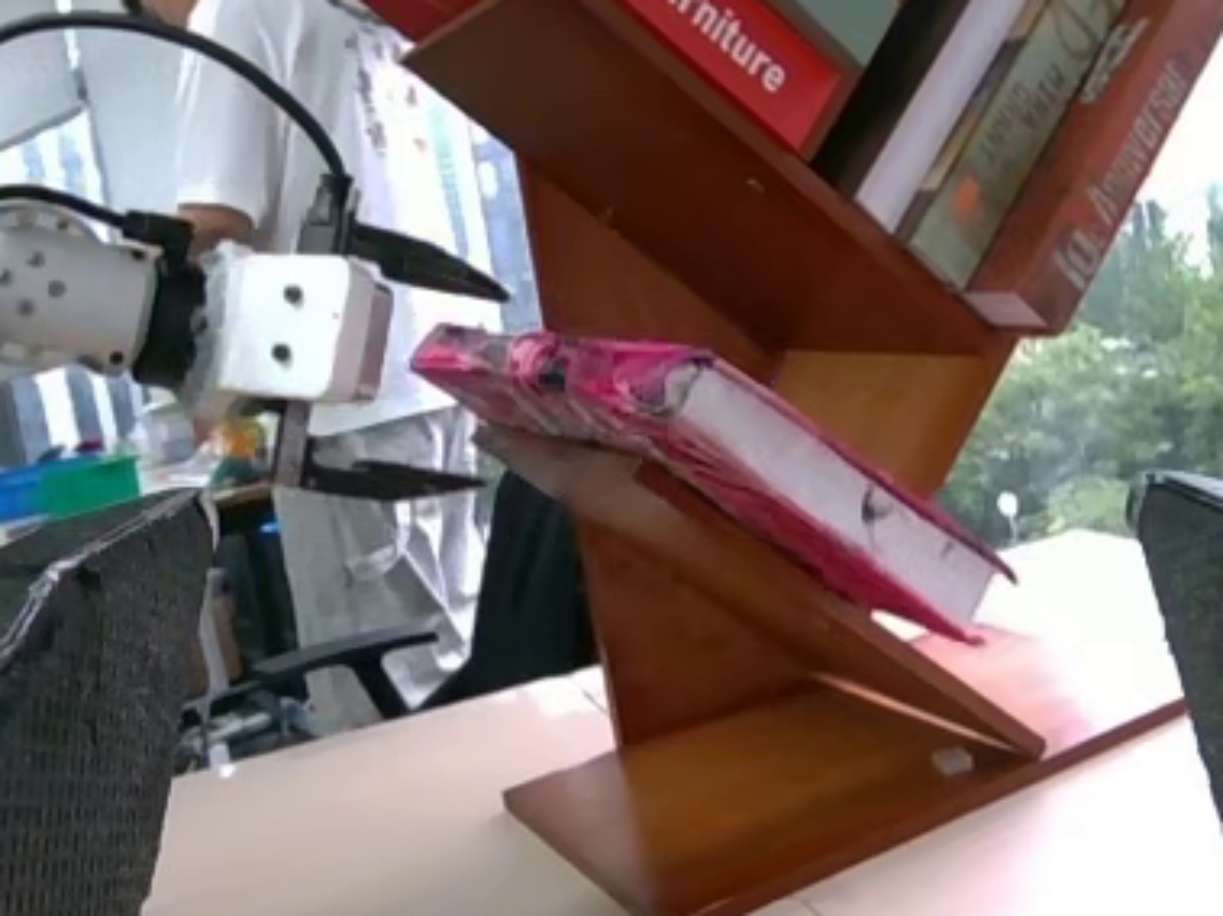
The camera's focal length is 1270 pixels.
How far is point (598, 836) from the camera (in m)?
0.517
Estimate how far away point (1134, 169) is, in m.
0.457
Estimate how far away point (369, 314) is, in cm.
38.7
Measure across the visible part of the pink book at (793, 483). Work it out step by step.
Actual span ~ 19.3 cm
Edge pixels: (492, 336), (991, 580)
Span in pixels = sqrt((991 - 492)**2 + (580 - 336)**2) = 555 px
